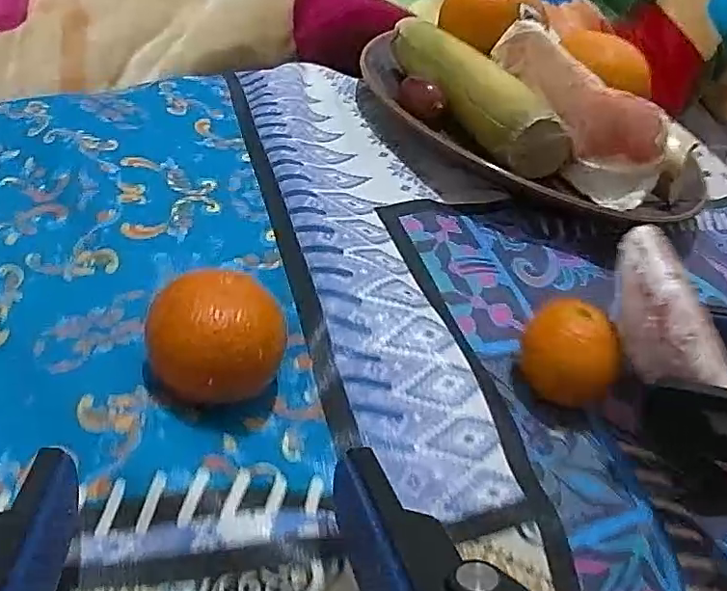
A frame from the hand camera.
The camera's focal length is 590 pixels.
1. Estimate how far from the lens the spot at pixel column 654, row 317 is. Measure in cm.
about 14.9 cm
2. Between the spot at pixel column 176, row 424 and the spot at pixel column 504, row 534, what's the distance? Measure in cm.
about 8.9 cm
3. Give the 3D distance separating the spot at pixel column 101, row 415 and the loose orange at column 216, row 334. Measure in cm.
about 3.6 cm
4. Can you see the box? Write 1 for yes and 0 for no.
0
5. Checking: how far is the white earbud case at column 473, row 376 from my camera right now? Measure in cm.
I can't find the white earbud case in this picture.
